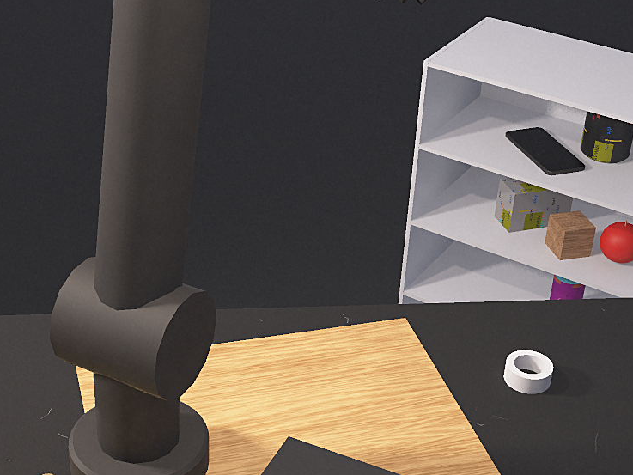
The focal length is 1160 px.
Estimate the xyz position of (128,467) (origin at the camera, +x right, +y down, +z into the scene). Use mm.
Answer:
(-164, 200, 1009)

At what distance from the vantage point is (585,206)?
86.71 inches

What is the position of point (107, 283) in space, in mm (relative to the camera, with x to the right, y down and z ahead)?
(-168, 37, 934)

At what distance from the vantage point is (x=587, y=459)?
3.608ft

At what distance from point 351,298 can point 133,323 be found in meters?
1.830

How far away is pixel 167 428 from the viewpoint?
1009 millimetres

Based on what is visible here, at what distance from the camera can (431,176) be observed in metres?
2.145

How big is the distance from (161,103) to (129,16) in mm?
68

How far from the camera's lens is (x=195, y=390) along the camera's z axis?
1156 millimetres

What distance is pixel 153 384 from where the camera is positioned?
933 millimetres

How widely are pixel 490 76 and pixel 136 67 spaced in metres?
1.149

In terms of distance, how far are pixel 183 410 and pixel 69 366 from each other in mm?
167

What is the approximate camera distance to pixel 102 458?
101.7 cm

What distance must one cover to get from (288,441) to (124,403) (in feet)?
0.535

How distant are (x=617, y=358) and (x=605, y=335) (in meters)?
0.041

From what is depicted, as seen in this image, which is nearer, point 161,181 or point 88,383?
point 161,181

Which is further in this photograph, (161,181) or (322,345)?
(322,345)

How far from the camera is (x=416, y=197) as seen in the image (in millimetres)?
2115

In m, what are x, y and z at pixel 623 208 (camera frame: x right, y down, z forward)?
(0.499, -0.047, 1.886)

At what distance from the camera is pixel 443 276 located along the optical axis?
2260 millimetres
